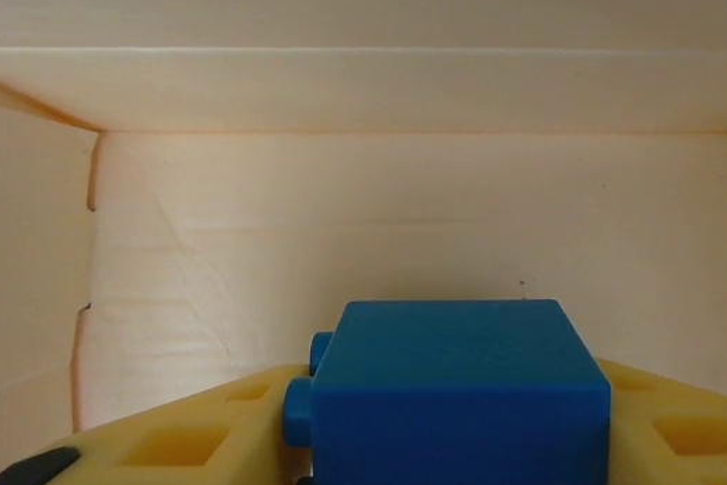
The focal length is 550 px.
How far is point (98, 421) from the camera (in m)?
0.11
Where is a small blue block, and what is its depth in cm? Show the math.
Pixel: (452, 407)
Endpoints: (295, 408), (608, 408)
Size in the image = 608 - 295 = 313 px
Actual size ~ 4.3 cm
Depth = focal length * actual size / size in the image = 550 * 4.3 / 313 = 7.6 cm
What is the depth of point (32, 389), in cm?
9.7
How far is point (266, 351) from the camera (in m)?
0.12
